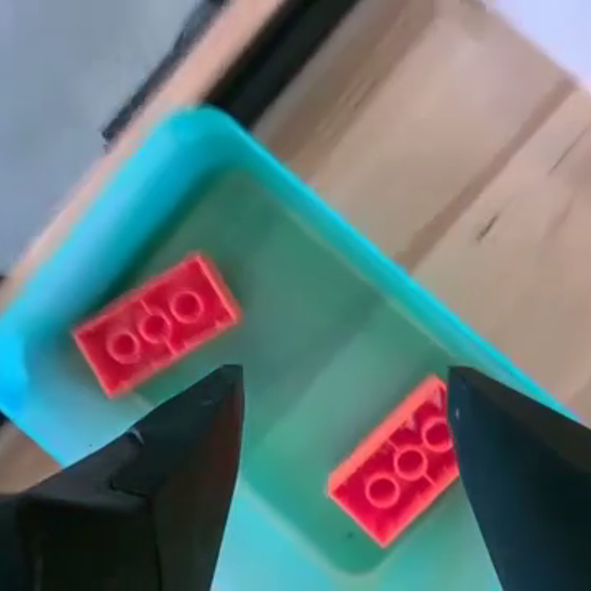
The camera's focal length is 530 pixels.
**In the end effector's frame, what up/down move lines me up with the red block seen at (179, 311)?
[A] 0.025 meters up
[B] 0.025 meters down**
B

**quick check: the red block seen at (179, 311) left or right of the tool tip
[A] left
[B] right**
A

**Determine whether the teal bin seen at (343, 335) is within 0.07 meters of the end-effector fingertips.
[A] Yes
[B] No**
B

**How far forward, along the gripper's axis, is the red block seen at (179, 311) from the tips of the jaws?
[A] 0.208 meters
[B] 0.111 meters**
B

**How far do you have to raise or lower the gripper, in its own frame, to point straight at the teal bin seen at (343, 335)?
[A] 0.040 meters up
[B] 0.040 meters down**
B

